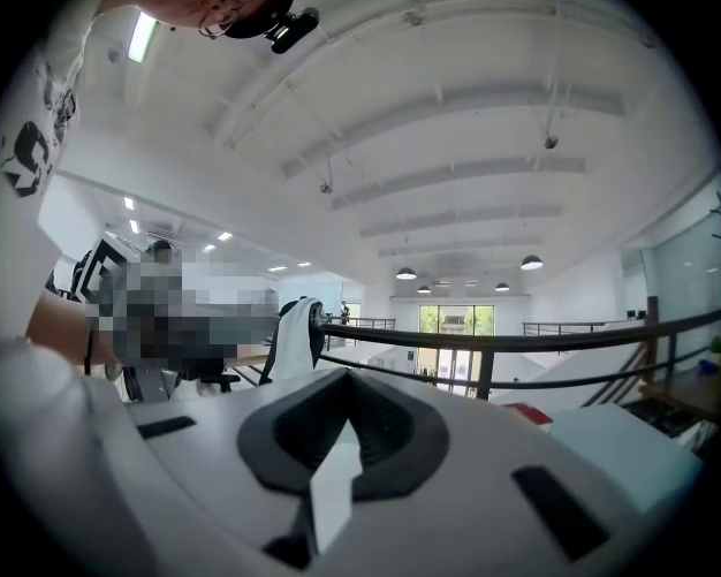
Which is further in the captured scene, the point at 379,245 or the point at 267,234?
the point at 379,245

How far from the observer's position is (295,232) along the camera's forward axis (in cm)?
332.9

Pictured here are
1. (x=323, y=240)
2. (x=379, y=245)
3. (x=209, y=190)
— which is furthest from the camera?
(x=379, y=245)

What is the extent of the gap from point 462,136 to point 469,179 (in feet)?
3.271

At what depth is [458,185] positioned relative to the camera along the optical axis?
119.80 inches

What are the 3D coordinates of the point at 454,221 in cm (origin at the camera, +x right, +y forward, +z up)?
(241.3, 400.7, 170.2)

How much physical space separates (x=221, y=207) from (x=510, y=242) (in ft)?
22.630

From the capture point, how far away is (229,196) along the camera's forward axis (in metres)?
2.121

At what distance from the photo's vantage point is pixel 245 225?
2424 millimetres

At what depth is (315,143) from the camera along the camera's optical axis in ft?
7.302

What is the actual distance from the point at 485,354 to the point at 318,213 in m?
4.082

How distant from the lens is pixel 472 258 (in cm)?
535.3

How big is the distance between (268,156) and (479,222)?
4939mm

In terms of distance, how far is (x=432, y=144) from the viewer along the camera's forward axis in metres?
2.253

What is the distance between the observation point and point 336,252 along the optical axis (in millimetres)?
4446

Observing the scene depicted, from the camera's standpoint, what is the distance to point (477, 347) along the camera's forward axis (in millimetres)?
694

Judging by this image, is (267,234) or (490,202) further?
(490,202)

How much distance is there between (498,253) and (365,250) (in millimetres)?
4463

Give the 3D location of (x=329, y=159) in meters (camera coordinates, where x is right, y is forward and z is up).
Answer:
(-0.503, 2.510, 2.179)

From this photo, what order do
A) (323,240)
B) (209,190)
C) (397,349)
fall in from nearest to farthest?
(209,190), (323,240), (397,349)

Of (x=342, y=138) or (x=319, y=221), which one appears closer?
(x=342, y=138)

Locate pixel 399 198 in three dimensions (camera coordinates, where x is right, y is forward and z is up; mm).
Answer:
(898, 3704, 2068)

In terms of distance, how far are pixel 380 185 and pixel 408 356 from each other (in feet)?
20.571
